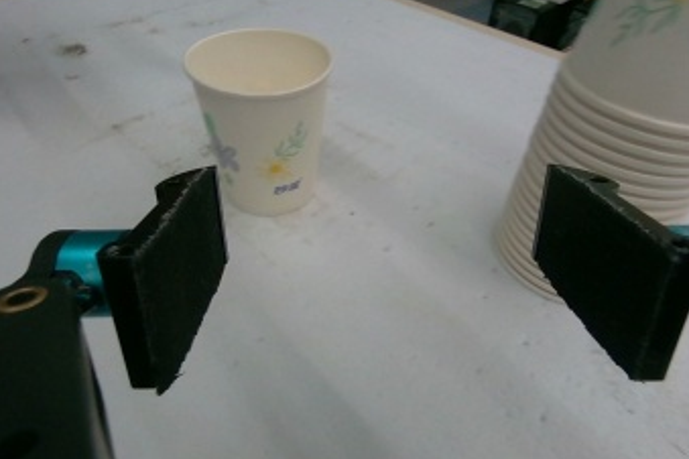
the cup width, estimated:
6 cm
est. length of the cup:
10 cm
the cup depth estimate:
20 cm
